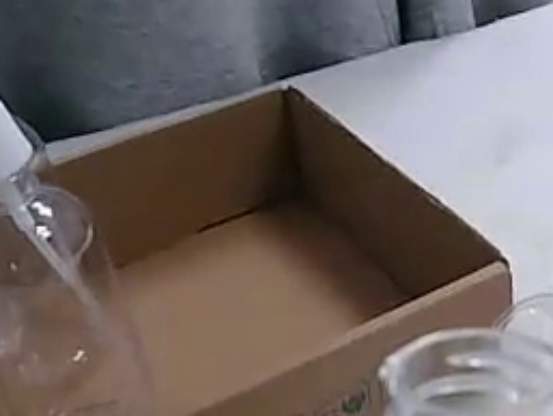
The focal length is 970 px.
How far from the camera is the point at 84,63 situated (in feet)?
1.669

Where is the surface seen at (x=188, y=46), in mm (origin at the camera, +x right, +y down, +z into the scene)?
(-43, -80, 516)

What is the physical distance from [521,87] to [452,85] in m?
0.036

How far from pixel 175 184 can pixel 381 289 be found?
0.322 ft

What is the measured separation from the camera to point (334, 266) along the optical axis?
401 millimetres

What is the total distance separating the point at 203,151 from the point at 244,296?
0.064 m

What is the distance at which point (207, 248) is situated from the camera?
0.425 meters

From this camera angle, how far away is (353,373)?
0.948ft

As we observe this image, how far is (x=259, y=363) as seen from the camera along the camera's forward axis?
1.180 ft

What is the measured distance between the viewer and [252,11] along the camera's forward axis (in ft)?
1.710

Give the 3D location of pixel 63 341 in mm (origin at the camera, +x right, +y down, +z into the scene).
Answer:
(-65, 41, 310)

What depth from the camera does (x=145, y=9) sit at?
50.2 centimetres

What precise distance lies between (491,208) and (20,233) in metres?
0.202

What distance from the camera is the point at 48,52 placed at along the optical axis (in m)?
0.502

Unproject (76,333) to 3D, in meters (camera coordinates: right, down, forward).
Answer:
(-0.061, 0.039, 0.311)

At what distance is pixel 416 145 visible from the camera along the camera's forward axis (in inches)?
18.19

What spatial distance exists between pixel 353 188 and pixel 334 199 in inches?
0.78

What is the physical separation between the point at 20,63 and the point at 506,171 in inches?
9.38
